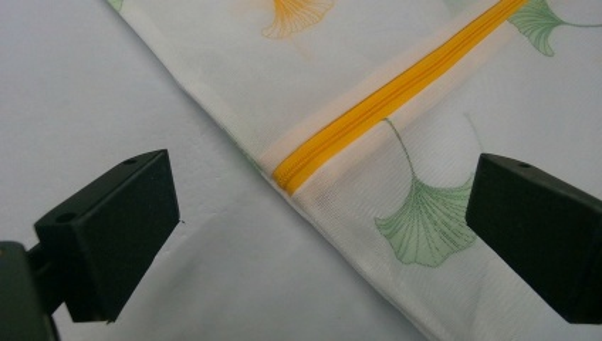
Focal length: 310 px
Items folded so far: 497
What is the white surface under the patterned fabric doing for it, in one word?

Supporting

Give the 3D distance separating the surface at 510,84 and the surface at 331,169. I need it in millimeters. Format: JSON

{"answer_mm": 105}

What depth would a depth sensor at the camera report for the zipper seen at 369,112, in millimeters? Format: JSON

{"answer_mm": 143}

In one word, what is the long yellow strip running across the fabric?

Zipper

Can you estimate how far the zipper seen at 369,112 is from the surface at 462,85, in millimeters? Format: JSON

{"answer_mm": 51}

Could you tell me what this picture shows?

A white fabric item with a leaf print and a yellow zipper lies on a pale surface between two dark gripper fingers.

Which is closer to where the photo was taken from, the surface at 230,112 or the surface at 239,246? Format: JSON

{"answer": "surface at 239,246"}

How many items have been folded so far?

So far, 497 items have been folded.

